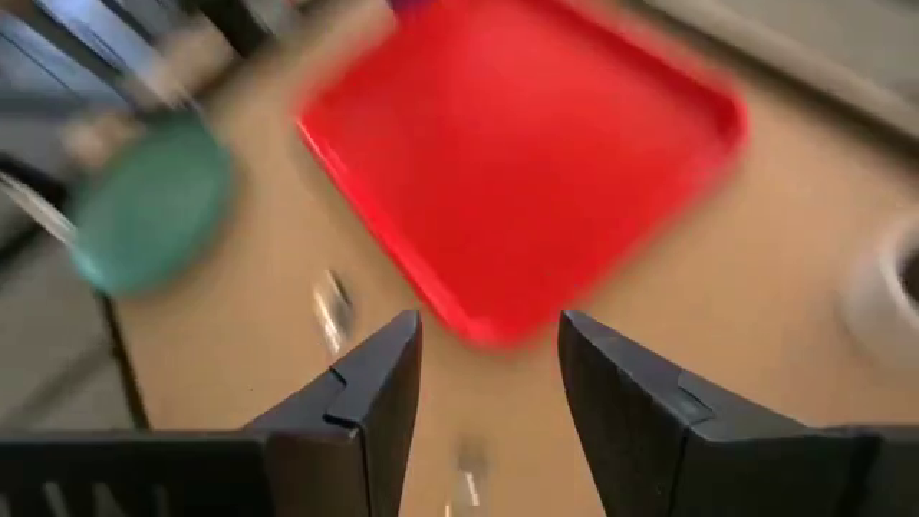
The tray at (493,92): how far in front of the fingers, along the direction the hand points in cm?
=> 36.6 centimeters.
For the hand to aim right at the tray at (493,92), up or down according to its camera?
=> Up.
